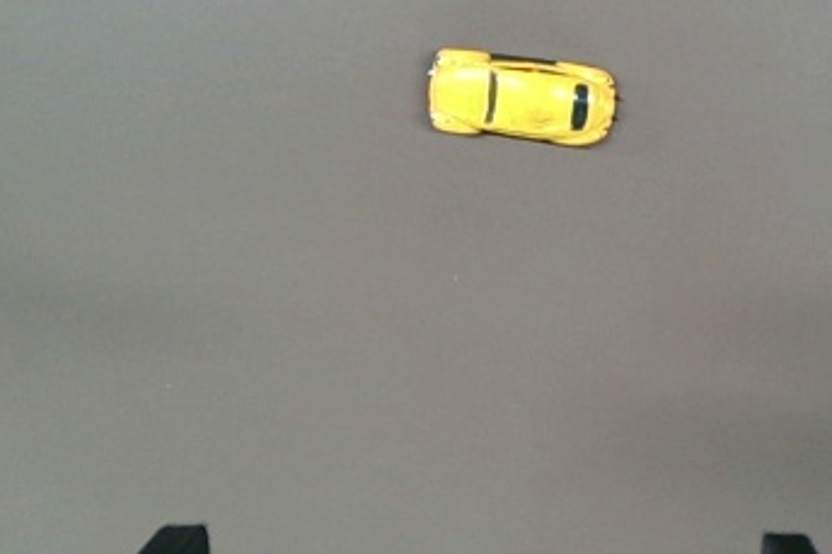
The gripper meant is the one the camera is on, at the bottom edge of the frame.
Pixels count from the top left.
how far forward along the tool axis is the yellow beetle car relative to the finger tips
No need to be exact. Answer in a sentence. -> The yellow beetle car is 37cm ahead.
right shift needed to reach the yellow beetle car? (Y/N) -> Y
